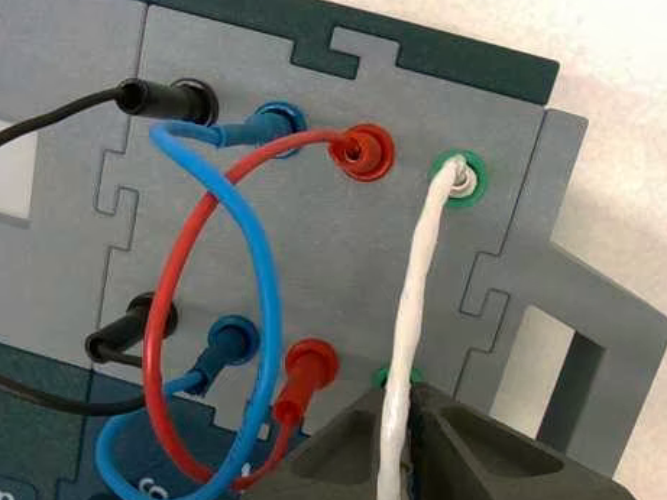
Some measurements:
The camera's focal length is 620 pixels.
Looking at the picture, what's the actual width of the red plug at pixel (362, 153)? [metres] 0.014 m.
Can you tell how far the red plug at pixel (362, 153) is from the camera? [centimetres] 14.4 cm.
